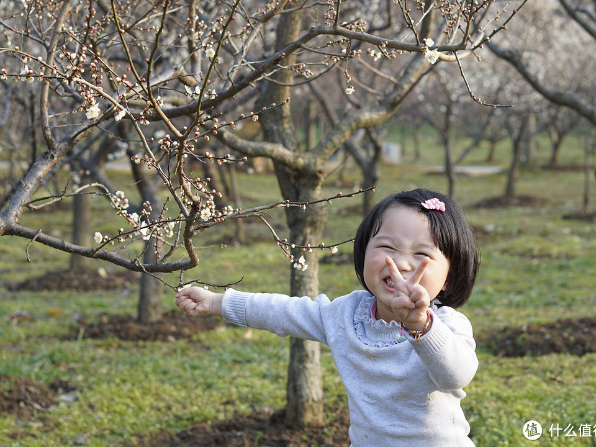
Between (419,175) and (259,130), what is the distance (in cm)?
1444

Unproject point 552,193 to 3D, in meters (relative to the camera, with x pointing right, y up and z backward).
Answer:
(8.45, 1.00, -19.29)

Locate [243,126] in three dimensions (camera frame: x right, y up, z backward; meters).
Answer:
(-1.85, 3.27, -19.45)

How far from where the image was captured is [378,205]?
7.62 ft

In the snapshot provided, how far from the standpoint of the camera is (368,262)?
6.98 ft

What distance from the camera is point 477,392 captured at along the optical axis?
4.82 metres

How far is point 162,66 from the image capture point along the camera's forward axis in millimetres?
5263

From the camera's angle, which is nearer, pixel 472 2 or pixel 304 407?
pixel 472 2

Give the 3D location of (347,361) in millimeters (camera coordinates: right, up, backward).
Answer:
(198, -552, -2322)

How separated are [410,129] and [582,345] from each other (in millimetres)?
37567

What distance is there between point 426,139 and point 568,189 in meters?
22.8

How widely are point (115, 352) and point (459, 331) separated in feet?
16.2

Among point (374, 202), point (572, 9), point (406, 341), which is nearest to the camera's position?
point (406, 341)

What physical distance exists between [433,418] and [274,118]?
2.52m

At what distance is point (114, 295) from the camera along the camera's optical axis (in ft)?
29.4

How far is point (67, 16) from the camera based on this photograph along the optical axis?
3.35 meters

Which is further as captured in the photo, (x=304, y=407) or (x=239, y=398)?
(x=239, y=398)

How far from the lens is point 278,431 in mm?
4233

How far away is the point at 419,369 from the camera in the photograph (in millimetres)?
2105

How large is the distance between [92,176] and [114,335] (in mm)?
2103

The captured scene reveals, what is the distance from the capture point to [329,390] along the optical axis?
500cm

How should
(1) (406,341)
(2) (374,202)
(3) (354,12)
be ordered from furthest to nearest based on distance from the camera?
(2) (374,202)
(3) (354,12)
(1) (406,341)

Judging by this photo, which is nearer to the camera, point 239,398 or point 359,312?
point 359,312
